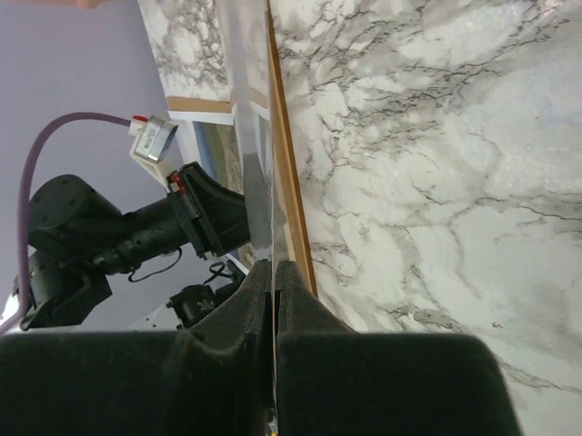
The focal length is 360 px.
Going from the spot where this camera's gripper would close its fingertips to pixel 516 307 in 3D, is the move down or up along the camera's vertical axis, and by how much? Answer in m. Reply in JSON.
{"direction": "down", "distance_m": 0.036}

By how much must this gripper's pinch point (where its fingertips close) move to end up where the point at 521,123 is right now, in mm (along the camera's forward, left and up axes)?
(37, -126, 70)

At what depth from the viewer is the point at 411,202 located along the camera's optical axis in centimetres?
27.0

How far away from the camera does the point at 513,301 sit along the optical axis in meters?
0.226

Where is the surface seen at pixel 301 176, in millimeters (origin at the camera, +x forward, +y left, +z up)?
(392, -9, 47)

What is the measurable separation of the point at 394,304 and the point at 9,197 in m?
0.727

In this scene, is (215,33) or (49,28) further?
(49,28)

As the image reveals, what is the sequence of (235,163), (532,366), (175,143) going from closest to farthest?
1. (532,366)
2. (235,163)
3. (175,143)

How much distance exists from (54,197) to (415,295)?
33.2 centimetres

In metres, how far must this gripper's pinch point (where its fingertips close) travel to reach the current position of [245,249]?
0.491

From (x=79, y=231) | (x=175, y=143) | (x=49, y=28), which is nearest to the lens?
(x=79, y=231)

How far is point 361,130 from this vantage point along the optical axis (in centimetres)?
28.8

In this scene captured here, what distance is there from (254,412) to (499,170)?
7.82 inches

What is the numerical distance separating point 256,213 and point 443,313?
0.716 feet

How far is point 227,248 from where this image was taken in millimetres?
396

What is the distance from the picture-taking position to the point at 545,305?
0.209 m

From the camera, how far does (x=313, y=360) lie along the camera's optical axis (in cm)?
3.2

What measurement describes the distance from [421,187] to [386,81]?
0.079 meters

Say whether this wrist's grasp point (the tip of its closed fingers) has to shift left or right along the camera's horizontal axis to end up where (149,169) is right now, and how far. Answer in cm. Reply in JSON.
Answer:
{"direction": "left", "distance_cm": 14.3}

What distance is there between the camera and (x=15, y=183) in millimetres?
669

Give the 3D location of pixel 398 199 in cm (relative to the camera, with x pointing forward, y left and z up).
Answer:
(28.0, -8.3, 1.6)

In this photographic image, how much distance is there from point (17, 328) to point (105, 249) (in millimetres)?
126

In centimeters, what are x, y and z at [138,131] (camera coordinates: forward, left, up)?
(36.1, 15.7, 9.0)

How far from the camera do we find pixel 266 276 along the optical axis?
11.8cm

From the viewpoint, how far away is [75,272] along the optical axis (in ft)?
1.191

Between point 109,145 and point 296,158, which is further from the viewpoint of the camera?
point 109,145

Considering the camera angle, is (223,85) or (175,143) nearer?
(223,85)
